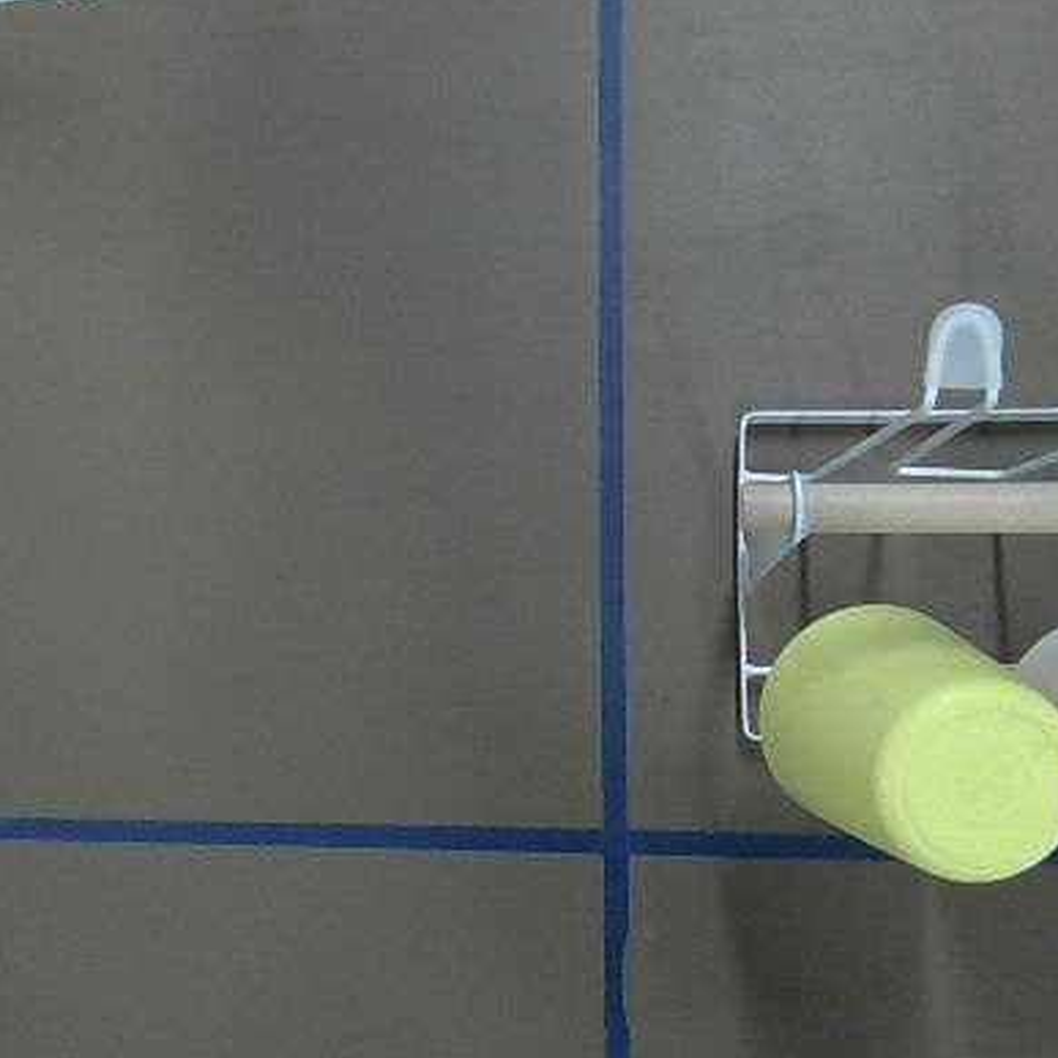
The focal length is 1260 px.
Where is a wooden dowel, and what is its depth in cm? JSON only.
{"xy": [977, 504], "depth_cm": 33.5}
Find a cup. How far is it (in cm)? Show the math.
Pixel: (898, 734)
Edges: (869, 843), (974, 648)
Apparent size = √((974 - 869)² + (843 - 648)²) = 221 px
Physical size ≈ 6.3 cm
Distance from the camera = focal length × physical size / apparent size = 1260 × 6.3 / 221 = 35.9 cm
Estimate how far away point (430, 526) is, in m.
0.545
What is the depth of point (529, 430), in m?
0.542
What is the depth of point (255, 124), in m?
0.588
